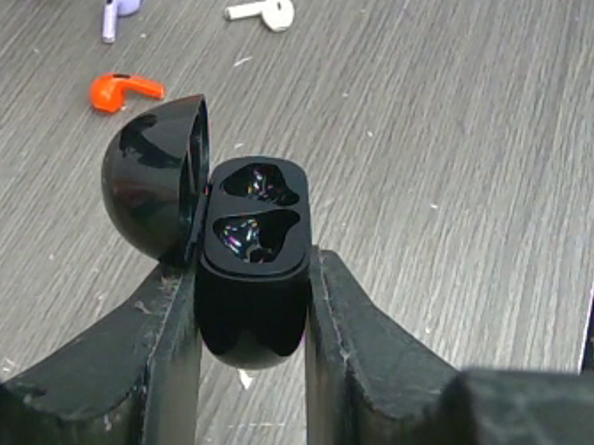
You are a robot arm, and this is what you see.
**Question:** What depth does the camera see pixel (x=172, y=62) at?
(A) 12.7 inches
(B) 35.0 inches
(C) 21.1 inches
(D) 58.2 inches
**Answer:** A

**Question:** What's the z-distance of pixel (x=415, y=231) from the camera?
(A) 17.9 inches
(B) 11.4 inches
(C) 4.7 inches
(D) 7.3 inches
**Answer:** B

**Question:** Between pixel (x=408, y=281) and pixel (x=589, y=2), what's the distance?
(A) 12.1 inches
(B) 7.7 inches
**Answer:** B

**Question:** Give me the depth of pixel (x=589, y=2).
(A) 8.7 inches
(B) 14.4 inches
**Answer:** B

**Question:** Could you estimate how far pixel (x=561, y=202) is from the camera?
(A) 21.5 inches
(B) 12.0 inches
(C) 38.6 inches
**Answer:** B

